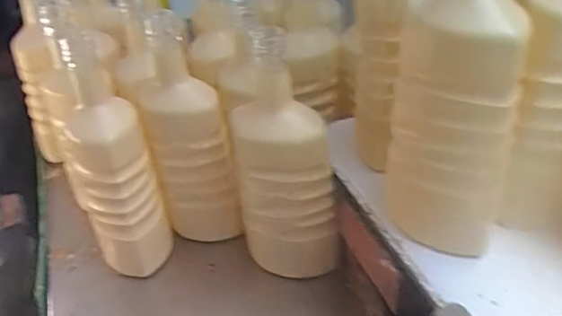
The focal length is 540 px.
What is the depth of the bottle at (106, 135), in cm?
52.1
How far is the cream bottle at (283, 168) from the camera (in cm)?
51.8
